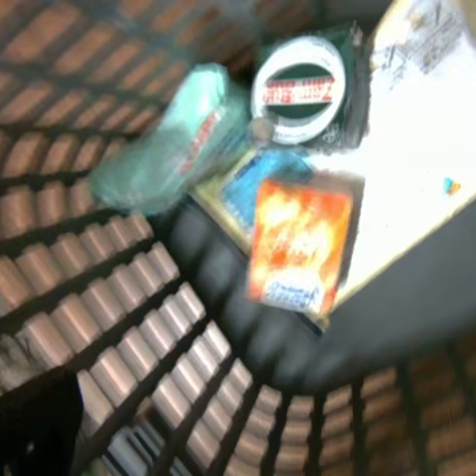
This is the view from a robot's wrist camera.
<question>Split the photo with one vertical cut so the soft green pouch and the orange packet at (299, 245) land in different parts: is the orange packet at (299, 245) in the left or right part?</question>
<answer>Right</answer>
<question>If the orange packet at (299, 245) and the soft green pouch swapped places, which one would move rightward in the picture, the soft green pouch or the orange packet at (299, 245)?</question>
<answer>The soft green pouch</answer>
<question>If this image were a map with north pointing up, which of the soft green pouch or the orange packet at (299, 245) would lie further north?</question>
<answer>The soft green pouch</answer>
